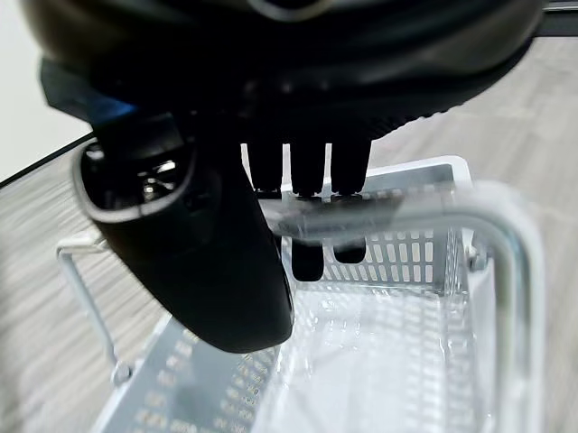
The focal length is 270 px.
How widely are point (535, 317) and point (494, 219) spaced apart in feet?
0.213

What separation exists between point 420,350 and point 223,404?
218mm

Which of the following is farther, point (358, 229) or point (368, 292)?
point (368, 292)

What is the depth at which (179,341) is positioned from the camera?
272 millimetres

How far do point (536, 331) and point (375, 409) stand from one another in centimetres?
22.9

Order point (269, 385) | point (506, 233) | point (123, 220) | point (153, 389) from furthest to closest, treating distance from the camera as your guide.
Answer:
point (269, 385), point (153, 389), point (506, 233), point (123, 220)

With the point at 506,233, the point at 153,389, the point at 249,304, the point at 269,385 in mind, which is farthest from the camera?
the point at 269,385

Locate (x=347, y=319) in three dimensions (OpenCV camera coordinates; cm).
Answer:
(8.3, 13.2, 38.1)

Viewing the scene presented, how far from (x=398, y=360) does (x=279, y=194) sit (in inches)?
11.93

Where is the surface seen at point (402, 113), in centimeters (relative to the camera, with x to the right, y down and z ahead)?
(2.6, -2.5, 6.1)

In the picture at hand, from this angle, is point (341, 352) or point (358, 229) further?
point (341, 352)

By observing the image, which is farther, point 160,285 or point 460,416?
point 460,416

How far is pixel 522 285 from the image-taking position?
106 millimetres

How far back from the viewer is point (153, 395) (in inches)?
9.61

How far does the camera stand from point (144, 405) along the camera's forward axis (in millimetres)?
235

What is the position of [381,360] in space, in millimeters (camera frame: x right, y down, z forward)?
(114, 164, 332)

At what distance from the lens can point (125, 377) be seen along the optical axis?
24.2 cm

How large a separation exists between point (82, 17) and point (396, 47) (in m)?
0.049

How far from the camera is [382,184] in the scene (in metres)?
0.282

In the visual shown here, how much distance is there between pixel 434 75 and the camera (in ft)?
0.169

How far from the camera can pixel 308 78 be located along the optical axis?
0.166ft

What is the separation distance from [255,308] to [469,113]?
5.043 feet

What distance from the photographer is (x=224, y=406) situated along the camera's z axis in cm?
27.6
